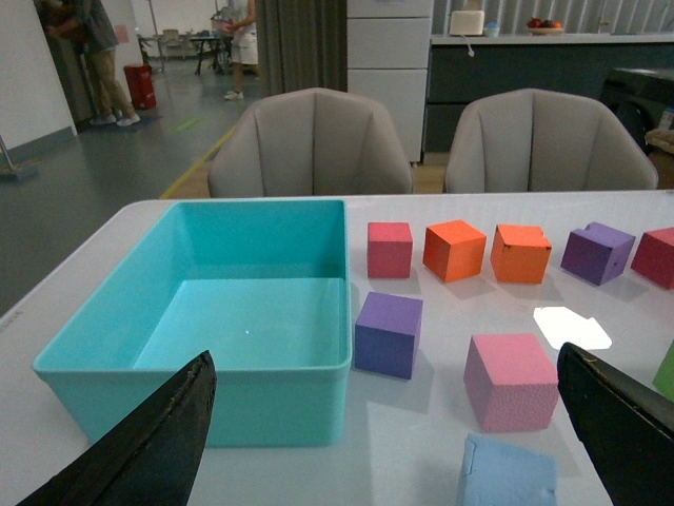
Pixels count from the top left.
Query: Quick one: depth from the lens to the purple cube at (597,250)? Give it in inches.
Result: 21.6 in
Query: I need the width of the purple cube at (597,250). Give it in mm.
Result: 79 mm
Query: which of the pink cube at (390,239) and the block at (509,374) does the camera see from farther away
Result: the pink cube
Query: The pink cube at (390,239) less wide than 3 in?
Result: yes
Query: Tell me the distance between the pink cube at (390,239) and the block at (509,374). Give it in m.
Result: 0.258 m
